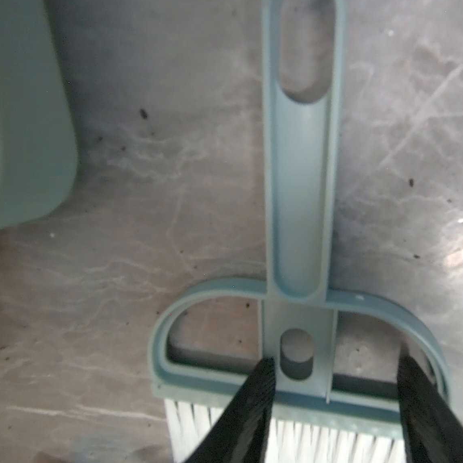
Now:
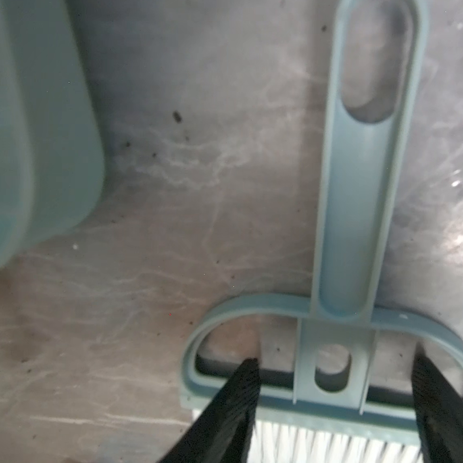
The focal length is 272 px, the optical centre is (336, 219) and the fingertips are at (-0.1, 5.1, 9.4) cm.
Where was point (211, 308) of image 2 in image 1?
[177, 297]
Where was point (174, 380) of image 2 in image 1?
[143, 371]
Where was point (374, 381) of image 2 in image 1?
[337, 368]
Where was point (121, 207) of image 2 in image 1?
[94, 198]
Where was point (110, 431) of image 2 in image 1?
[81, 424]
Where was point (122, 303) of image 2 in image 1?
[93, 291]
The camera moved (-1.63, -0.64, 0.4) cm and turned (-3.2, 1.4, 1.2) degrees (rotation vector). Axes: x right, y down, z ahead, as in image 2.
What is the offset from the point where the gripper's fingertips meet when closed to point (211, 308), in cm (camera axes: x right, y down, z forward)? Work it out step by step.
In image 1: (177, 297)
Lens distortion: small
Corrected for the turn = (177, 297) rotated by (3.2, -1.4, -1.2) degrees = (172, 285)
Shift in x = 172 − 211 = -39 px
Pixels from centre = 172 − 336 = -164 px
Depth = (focal length × move right − pixels from centre × move ahead) ÷ shift = (272 × (-1.63) − (-164) × 0.4) ÷ (-39) = (-443.36 − (-65.6)) ÷ (-39) = -377.76 ÷ (-39) = 9.7 cm
Right of the camera ≈ -4.4 cm
Down from the camera ≈ 3.0 cm
From the fingertips = (right, down, depth) − fingertips = (-4.4, 3.0, 9.7) − (-0.1, 5.1, 9.4) = (-4.3, -2.1, 0.3) cm
Between the fingers? maybe
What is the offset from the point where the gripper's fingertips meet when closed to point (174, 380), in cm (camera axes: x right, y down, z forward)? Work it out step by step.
In image 1: (143, 371)
Lens distortion: small
Corrected for the turn = (143, 371) rotated by (3.2, -1.4, -1.2) degrees = (142, 358)
Shift in x = 142 − 174 = -32 px
Pixels from centre = 142 − 336 = -194 px
Depth = (focal length × move right − pixels from centre × move ahead) ÷ shift = (272 × (-1.63) − (-194) × 0.4) ÷ (-32) = (-443.36 − (-77.6)) ÷ (-32) = -365.76 ÷ (-32) = 11.4 cm
Right of the camera ≈ -6.8 cm
Down from the camera ≈ 6.3 cm
From the fingertips = (right, down, depth) − fingertips = (-6.8, 6.3, 11.4) − (-0.1, 5.1, 9.4) = (-6.7, 1.2, 2.0) cm
Between the fingers? no
